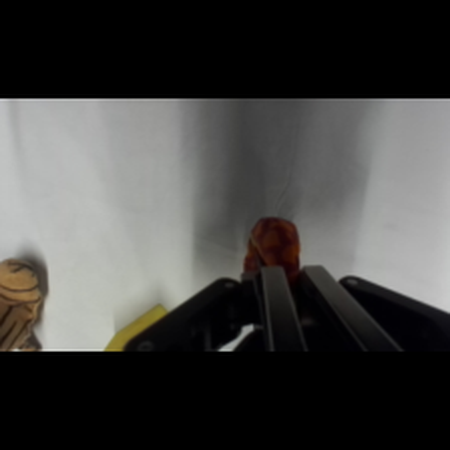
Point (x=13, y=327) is 0.025 meters above the work surface.
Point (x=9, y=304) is 0.019 meters above the work surface.
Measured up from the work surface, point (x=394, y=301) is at 0.111 meters.
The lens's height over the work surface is 0.197 meters.
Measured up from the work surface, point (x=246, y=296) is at 0.095 meters.
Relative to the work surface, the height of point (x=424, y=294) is 0.000 meters.
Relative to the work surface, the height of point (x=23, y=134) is 0.000 meters.
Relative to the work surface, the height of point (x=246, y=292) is 0.095 meters.
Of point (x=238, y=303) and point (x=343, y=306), point (x=343, y=306) is higher.
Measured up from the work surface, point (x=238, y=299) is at 0.098 meters.
